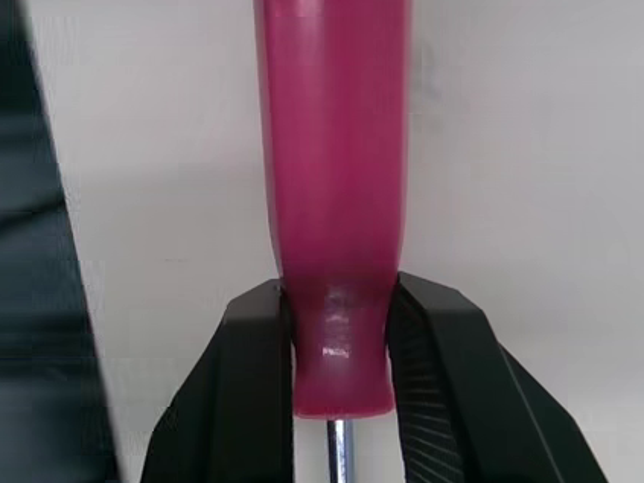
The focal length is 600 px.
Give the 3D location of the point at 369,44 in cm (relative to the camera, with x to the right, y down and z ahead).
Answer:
(0.6, -2.6, 7.9)

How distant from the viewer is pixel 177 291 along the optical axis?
141 mm

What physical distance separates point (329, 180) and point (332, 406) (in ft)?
0.120

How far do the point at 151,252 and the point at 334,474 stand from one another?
6.4 cm

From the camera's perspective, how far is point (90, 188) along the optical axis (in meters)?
0.134

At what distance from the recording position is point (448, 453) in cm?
6.5

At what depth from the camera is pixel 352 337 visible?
0.305 ft

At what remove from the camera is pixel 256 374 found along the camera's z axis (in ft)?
0.224

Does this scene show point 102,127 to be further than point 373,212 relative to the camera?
Yes

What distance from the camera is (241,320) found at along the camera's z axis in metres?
0.076

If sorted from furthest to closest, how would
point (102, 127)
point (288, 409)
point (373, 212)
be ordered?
point (102, 127)
point (373, 212)
point (288, 409)

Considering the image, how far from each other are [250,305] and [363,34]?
0.039m

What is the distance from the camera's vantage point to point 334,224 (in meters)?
0.087

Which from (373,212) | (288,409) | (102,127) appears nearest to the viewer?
(288,409)

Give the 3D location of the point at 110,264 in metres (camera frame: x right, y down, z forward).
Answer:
(-0.051, 0.005, 0.139)

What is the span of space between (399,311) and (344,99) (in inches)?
1.23

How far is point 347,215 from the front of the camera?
0.284 ft

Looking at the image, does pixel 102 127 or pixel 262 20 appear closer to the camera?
pixel 262 20

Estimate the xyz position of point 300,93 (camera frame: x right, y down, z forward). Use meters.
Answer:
(-0.003, -0.020, 0.081)

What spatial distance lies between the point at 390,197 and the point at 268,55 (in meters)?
0.026

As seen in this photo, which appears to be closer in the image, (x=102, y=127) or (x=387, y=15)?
(x=387, y=15)

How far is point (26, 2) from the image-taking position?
11.9 cm
